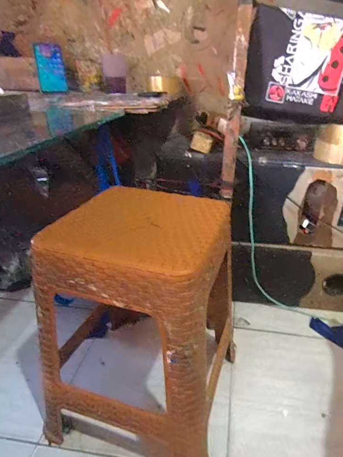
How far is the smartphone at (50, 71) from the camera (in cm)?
92.4
